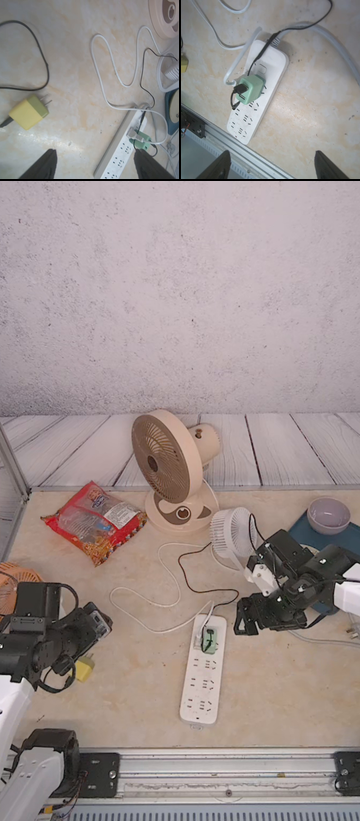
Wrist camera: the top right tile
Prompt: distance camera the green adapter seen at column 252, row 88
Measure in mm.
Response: Roughly 156 mm.

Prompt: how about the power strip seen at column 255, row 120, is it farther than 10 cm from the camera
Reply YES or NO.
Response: YES.

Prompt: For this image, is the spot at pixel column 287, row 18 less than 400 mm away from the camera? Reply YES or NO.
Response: YES.

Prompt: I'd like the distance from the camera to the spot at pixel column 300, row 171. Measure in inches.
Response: Roughly 9.4 in.

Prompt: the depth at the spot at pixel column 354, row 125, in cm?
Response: Roughly 17.1 cm.

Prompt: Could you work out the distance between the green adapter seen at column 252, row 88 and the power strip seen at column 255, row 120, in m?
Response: Roughly 0.096 m.

